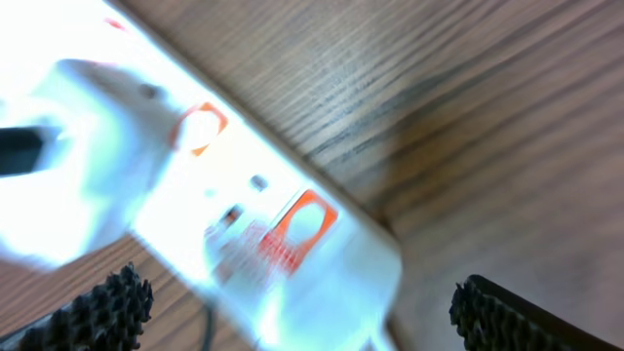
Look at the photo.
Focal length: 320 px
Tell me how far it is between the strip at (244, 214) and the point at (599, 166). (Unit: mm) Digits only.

136

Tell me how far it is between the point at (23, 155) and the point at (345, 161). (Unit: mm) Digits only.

110

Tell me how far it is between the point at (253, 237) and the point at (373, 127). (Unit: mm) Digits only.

67

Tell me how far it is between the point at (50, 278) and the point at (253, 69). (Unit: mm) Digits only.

176

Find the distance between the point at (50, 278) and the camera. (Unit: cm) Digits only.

18.8

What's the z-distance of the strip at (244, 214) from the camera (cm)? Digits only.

12.4

